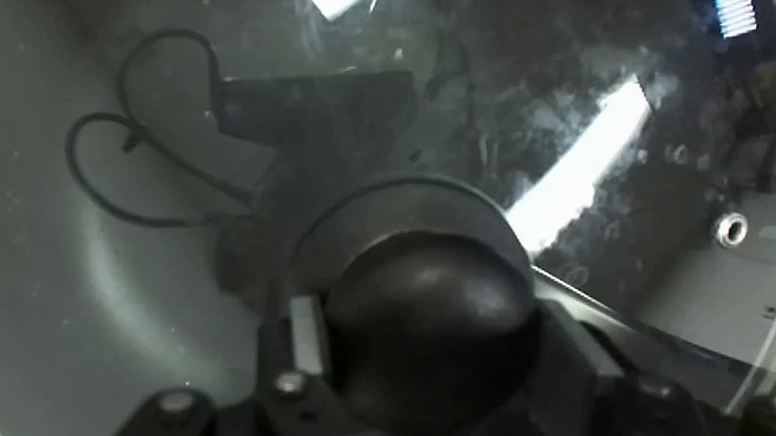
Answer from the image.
For the domed black knob, the width is 42 millimetres.
The distance from the camera to the domed black knob comes out to 147 millimetres.
